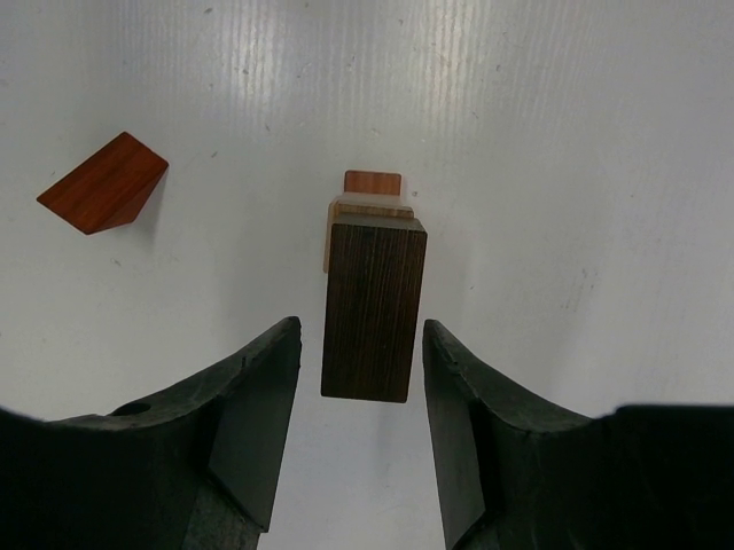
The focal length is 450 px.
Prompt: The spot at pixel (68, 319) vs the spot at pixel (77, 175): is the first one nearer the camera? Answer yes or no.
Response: no

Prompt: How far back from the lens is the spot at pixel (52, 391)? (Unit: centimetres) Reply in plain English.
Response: The z-distance from the camera to the spot at pixel (52, 391) is 28.9 cm.

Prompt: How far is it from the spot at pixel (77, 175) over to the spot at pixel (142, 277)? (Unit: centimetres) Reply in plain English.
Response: The direct distance between the spot at pixel (77, 175) and the spot at pixel (142, 277) works out to 6.9 cm.

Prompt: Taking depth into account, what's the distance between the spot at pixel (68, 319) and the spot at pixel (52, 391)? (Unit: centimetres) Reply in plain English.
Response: The direct distance between the spot at pixel (68, 319) and the spot at pixel (52, 391) works out to 5.4 cm.

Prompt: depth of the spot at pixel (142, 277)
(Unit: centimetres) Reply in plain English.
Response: From the viewpoint of this photo, the spot at pixel (142, 277) is 26.7 cm away.

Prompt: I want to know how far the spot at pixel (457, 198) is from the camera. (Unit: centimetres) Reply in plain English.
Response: Seen from the camera, the spot at pixel (457, 198) lies at a depth of 25.3 cm.

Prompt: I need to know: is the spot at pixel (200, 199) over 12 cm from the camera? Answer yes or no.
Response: yes

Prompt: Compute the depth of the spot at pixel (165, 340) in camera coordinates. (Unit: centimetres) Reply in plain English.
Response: The spot at pixel (165, 340) lies at roughly 27.8 cm from the camera.

